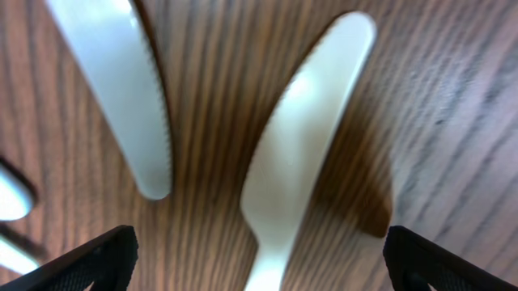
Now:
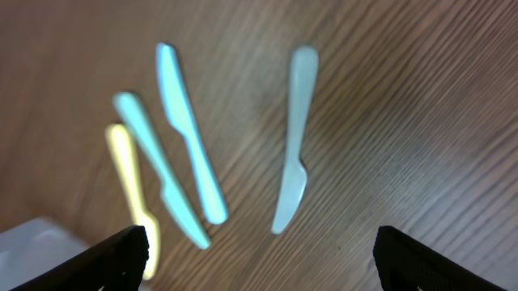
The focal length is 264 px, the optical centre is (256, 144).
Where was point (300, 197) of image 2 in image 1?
[154, 88]
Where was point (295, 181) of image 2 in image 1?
[117, 44]
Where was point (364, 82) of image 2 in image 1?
out of view
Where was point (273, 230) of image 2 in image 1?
[143, 197]
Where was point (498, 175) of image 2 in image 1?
out of view
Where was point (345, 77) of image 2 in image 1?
out of view
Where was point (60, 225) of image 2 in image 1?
out of view
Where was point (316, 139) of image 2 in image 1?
out of view
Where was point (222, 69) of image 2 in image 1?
out of view
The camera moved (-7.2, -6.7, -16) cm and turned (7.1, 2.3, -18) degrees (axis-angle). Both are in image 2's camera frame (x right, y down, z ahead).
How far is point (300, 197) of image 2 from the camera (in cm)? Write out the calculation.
Match in image 1: (154, 88)
Lens distortion: small
Corrected for the turn = (154, 88) rotated by (-7.1, -2.3, 18) degrees = (162, 91)
Disparity in x = 162 - 300 = -138 px
Pixels from centre = 162 - 256 = -94 px
Depth = (focal length · move right - pixels from centre · move ahead) / disparity = (264 · (-7.2) - (-94) · (-16)) / (-138) = (-1900.8 - 1504) / (-138) = -3404.8 / (-138) = 24.7 cm
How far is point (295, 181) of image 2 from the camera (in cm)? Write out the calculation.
Match in image 1: (117, 44)
Lens distortion: small
Corrected for the turn = (117, 44) rotated by (-7.1, -2.3, 18) degrees = (142, 40)
Disparity in x = 142 - 295 = -153 px
Pixels from centre = 142 - 256 = -114 px
Depth = (focal length · move right - pixels from centre · move ahead) / disparity = (264 · (-7.2) - (-114) · (-16)) / (-153) = (-1900.8 - 1824) / (-153) = -3724.8 / (-153) = 24.3 cm
